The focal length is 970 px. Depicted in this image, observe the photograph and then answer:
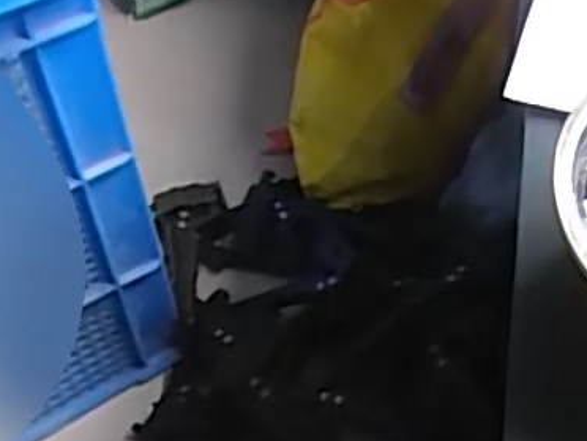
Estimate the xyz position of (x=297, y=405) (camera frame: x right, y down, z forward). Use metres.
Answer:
(0.008, 0.185, 0.993)

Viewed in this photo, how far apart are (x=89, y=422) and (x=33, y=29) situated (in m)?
0.466

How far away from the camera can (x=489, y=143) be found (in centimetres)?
102.6

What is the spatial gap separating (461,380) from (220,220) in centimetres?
35.6

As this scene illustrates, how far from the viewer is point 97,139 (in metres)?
0.836

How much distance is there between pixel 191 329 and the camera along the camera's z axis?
1.052 m

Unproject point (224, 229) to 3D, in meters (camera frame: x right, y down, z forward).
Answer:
(-0.073, 0.011, 1.156)

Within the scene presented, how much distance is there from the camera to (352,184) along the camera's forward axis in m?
1.104

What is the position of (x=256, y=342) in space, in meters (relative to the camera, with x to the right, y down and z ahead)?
(-0.034, 0.125, 1.029)

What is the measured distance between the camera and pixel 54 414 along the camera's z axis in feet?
3.465

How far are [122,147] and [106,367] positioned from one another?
0.286 metres

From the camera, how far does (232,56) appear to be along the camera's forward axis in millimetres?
1348

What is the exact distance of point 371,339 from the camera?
3.317 ft

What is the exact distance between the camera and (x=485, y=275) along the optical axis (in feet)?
3.114

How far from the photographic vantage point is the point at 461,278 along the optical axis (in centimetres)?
96.4
